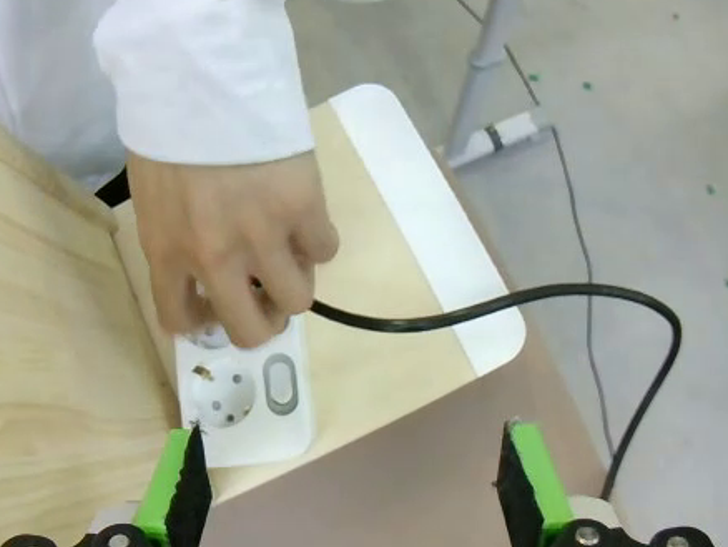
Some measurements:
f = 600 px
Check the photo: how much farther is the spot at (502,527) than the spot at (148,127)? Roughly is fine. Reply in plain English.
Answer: Approximately 15 centimetres.
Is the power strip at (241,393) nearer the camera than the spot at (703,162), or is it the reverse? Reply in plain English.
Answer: The power strip at (241,393) is in front.
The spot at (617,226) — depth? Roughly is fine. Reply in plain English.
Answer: 134 centimetres.
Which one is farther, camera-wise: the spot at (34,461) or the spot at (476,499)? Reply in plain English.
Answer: The farther one is the spot at (476,499).
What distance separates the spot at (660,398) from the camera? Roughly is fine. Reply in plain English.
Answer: 124 centimetres, roughly.
